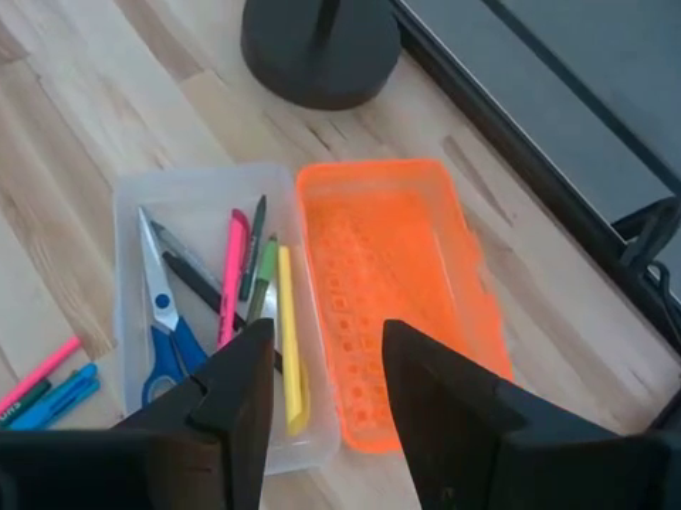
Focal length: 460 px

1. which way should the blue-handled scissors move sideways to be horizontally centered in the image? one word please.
right
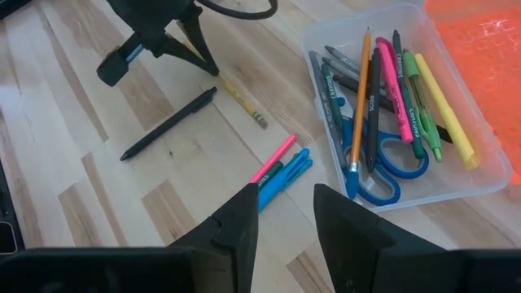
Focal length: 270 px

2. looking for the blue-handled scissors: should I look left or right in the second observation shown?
right
